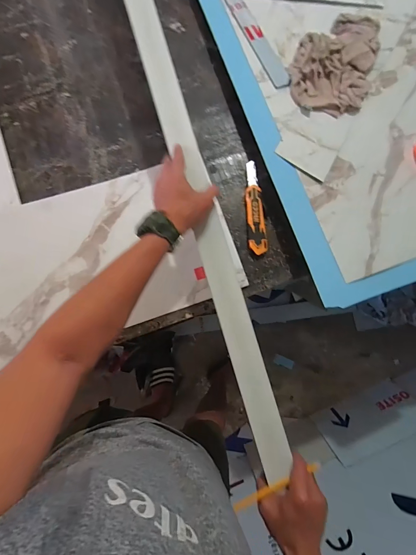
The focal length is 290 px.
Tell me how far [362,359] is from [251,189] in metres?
1.220

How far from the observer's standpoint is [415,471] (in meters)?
1.035

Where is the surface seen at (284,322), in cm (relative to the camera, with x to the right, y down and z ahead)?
(35.8, 20.9, 137.3)

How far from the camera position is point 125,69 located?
2.160 ft

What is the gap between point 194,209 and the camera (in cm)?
45.5

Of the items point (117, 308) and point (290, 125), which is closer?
point (117, 308)

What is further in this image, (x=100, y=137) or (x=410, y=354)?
(x=410, y=354)

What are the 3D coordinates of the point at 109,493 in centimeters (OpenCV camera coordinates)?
(-8.7, 19.2, 26.0)

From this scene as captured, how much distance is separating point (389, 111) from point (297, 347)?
99.5 centimetres

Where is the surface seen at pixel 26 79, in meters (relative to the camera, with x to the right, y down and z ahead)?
(-0.397, -0.433, 0.640)

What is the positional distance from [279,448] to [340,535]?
28.32 inches

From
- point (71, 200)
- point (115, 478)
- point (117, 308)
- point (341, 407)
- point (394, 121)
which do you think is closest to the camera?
point (115, 478)

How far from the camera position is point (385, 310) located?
1327mm

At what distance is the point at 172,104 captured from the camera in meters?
0.529

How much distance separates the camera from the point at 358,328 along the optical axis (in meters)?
1.347

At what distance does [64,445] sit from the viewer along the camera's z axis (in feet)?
1.615

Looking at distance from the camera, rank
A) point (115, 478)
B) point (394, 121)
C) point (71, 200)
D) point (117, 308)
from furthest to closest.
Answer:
point (394, 121), point (71, 200), point (117, 308), point (115, 478)

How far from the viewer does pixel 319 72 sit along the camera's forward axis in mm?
666

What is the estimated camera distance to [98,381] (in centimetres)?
133.3

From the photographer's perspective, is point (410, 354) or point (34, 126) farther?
point (410, 354)

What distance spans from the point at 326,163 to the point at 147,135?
0.393 m

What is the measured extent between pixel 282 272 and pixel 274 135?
0.975 ft

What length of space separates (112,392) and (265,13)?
141.7 cm
